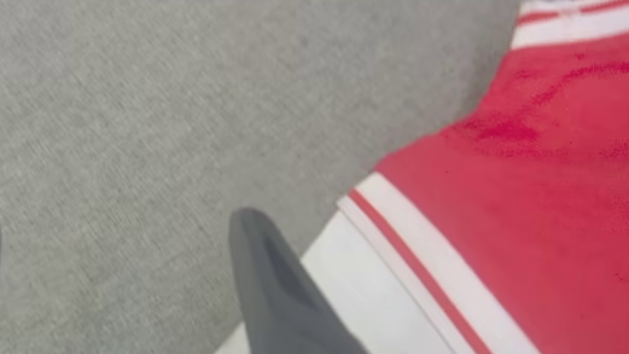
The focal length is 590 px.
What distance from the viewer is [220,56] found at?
25.3 cm

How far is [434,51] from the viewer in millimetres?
255

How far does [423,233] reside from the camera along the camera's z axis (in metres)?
0.20

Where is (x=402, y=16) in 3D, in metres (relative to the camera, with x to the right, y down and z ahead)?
(0.035, -0.066, 0.262)

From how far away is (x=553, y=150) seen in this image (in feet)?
0.69

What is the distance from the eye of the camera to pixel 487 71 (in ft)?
0.82

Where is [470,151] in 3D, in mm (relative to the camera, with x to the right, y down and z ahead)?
(49, -8, 216)

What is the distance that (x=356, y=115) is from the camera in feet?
0.79

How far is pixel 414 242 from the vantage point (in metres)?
0.20

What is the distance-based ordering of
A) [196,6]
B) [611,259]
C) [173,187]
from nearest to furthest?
[611,259] → [173,187] → [196,6]

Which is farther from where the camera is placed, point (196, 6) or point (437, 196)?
point (196, 6)

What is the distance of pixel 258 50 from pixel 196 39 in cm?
2.9

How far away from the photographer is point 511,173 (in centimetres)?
20.9

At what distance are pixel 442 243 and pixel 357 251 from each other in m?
0.03

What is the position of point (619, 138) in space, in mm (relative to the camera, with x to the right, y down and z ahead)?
(90, -12, 209)

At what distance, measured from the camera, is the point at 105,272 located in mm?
206

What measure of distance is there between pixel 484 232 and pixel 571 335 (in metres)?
0.04

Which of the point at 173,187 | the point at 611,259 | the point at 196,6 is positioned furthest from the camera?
the point at 196,6

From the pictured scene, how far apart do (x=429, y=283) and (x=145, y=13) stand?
0.17 metres

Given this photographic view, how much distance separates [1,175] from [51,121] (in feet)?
0.10

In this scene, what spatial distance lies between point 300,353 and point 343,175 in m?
0.15

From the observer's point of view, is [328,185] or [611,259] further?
[328,185]
